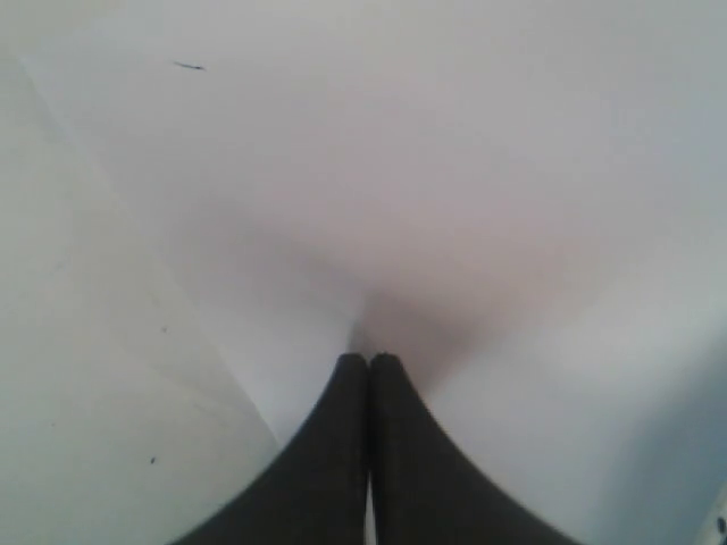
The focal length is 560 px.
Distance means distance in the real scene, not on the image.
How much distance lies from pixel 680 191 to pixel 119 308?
150 mm

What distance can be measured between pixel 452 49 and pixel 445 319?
78mm

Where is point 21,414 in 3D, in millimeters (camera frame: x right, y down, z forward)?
(-68, 33, 113)

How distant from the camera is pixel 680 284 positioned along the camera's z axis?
0.491ft

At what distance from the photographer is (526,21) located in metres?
0.17

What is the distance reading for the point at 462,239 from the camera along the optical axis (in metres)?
0.14

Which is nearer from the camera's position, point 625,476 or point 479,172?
point 625,476

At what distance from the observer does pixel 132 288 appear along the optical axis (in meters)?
0.12

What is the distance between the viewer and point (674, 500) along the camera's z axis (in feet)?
0.42

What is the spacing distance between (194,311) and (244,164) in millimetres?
38

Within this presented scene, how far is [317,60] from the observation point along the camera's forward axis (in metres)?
0.15

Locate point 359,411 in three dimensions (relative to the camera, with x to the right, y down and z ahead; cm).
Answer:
(0.0, 2.7, 9.1)

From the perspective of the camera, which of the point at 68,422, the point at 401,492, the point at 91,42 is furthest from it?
the point at 91,42

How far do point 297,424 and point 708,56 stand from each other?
0.554 ft

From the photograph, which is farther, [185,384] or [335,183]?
[335,183]

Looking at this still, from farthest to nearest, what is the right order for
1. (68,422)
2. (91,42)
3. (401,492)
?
(91,42) > (68,422) > (401,492)

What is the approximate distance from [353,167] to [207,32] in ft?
0.17

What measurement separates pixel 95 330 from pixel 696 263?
151 mm

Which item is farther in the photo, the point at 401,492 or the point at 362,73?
the point at 362,73

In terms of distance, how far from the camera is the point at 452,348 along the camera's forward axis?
0.13 meters

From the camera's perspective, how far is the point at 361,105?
14.8cm

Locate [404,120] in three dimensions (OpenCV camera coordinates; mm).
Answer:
(12, -34, 149)

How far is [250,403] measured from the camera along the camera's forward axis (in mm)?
121
